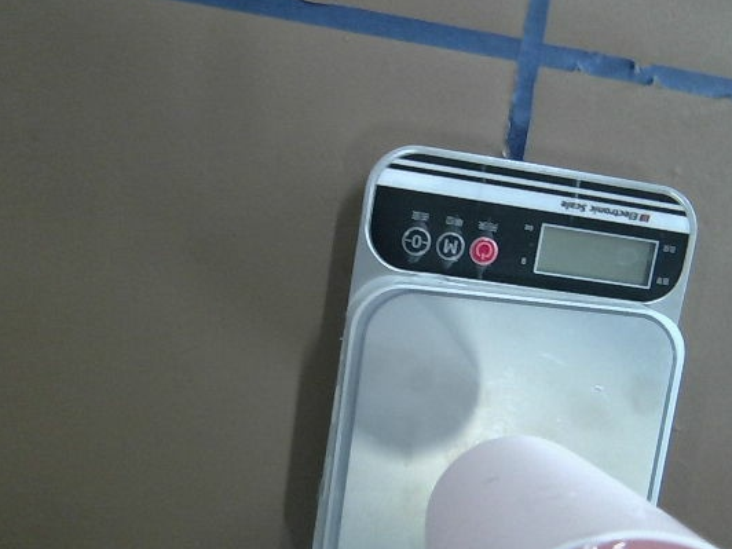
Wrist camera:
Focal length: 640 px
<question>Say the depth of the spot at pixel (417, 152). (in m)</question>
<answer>The scene depth at the spot at pixel (417, 152) is 0.264 m.</answer>
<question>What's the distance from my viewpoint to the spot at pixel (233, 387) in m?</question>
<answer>From the lens, the spot at pixel (233, 387) is about 0.283 m away.</answer>
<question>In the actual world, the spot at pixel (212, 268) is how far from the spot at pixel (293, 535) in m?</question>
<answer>The Euclidean distance from the spot at pixel (212, 268) to the spot at pixel (293, 535) measures 0.128 m.</answer>
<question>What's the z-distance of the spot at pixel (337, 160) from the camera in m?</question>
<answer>The spot at pixel (337, 160) sits 0.278 m from the camera.</answer>
